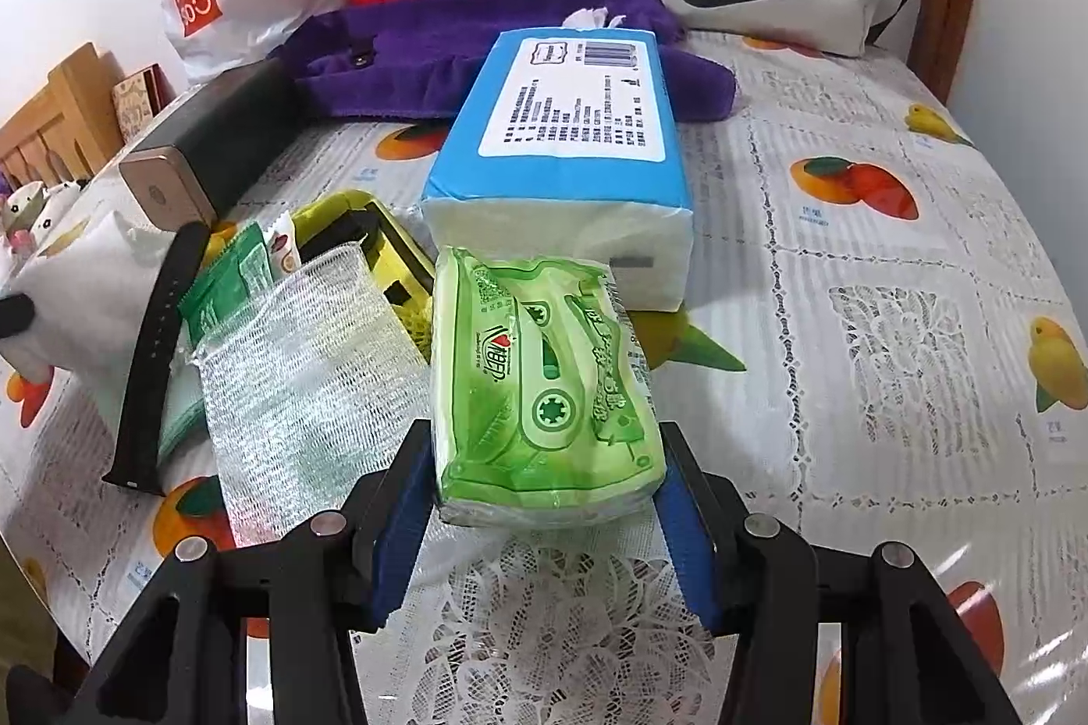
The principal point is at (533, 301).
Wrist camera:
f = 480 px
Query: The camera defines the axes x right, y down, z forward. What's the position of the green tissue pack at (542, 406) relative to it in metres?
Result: (-0.001, 0.021, 0.103)
